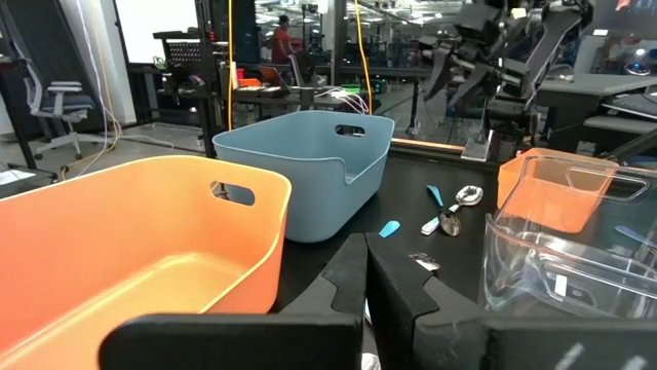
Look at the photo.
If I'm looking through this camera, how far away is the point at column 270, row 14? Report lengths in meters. I'd say 3.569 m.
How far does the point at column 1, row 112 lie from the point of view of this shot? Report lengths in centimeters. It's 272.8 cm away.
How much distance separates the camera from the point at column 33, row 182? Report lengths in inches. About 98.6 in from the camera.
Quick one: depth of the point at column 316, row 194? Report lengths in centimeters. Around 37.5 cm.
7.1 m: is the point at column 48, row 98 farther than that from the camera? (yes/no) no
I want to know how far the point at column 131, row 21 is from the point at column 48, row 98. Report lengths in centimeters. It comes to 104.8 cm.
